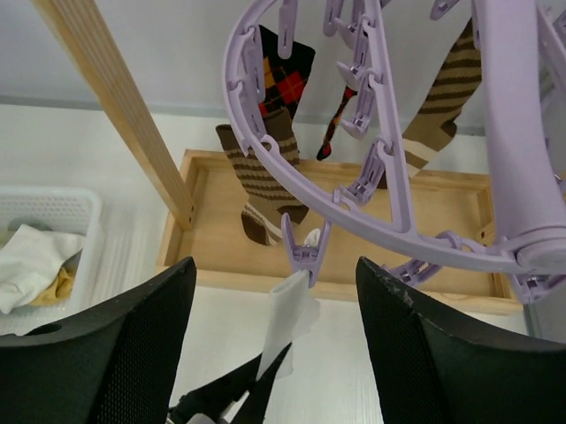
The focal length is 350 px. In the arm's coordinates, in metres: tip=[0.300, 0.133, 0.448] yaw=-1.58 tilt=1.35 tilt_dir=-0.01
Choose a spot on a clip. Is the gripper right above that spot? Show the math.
Clip: pixel (252, 55)
Where the gripper would land: (276, 303)
Gap right in the picture ≈ -0.019 m
Gap up in the picture ≈ 0.183 m
Picture right, in the arm's axes = (cos(yaw), sin(yaw)) = (cos(-1.58), sin(-1.58)) = (-0.009, -1.000)
Picture up, in the arm's axes = (-sin(yaw), cos(yaw)) = (1.000, -0.009)
Move = gap right × picture right + gap up × picture up = -0.019 × (-0.009, -1.000) + 0.183 × (1.000, -0.009) = (0.183, 0.017) m
Target = tip + move = (0.300, 0.133) + (0.183, 0.017) = (0.483, 0.150) m
Distance to move = √(0.183² + 0.017²) = 0.184 m
Lined up (within 0.02 m)? 0.184 ≥ 0.02, so no
